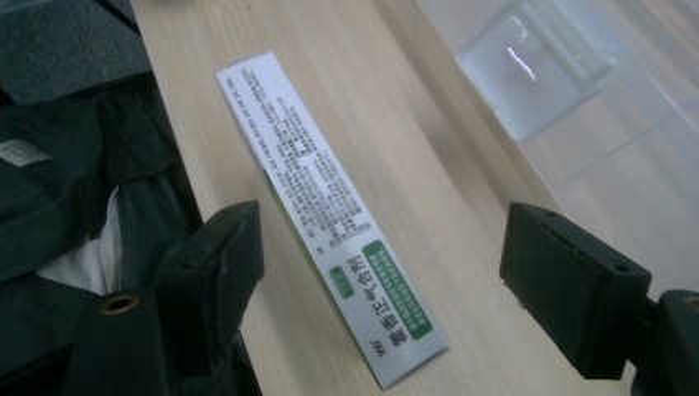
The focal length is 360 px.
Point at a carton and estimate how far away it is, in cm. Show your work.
Location: (330, 205)
Edges: (245, 59), (415, 366)
Span in pixels = √((415 − 245)² + (366 − 59)²) = 351 px
Actual span ≈ 13.6 cm
Depth = focal length × actual span ÷ span in pixels = 360 × 13.6 ÷ 351 = 13.9 cm
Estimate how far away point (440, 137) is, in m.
0.252
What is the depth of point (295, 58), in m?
0.270
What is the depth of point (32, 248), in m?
0.247
